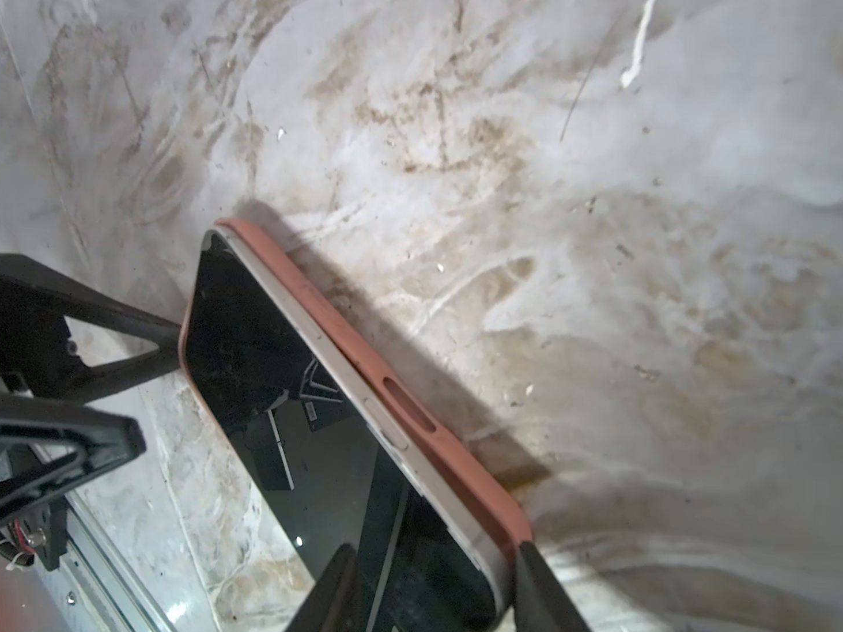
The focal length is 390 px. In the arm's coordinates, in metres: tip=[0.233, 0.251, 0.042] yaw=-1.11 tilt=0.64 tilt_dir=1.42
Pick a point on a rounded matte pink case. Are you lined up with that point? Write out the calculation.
Rounded matte pink case: pixel (448, 461)
Where the gripper would land, going straight down: (442, 553)
Offset right in the image: about -0.003 m
Offset up in the image: about 0.019 m
Image right, in the arm's axes = (cos(yaw), sin(yaw)) = (cos(-1.11), sin(-1.11)) = (0.445, -0.896)
Image up, in the arm's axes = (-sin(yaw), cos(yaw)) = (0.896, 0.445)
Move = offset right * image right + offset up * image up = -0.003 * (0.445, -0.896) + 0.019 * (0.896, 0.445) = (0.016, 0.011) m
Goal = tip + move = (0.233, 0.251) + (0.016, 0.011) = (0.249, 0.262) m
Length of the move = sqrt(0.016^2 + 0.011^2) = 0.019 m
Lined up (within 0.02 m)? 0.019 < 0.02, so yes
